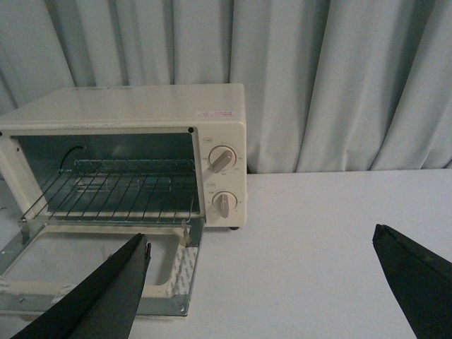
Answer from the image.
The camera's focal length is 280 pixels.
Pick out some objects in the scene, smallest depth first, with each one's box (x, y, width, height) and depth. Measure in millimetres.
gray curtain: [0, 0, 452, 173], 510 mm
white toaster oven: [0, 84, 246, 231], 552 mm

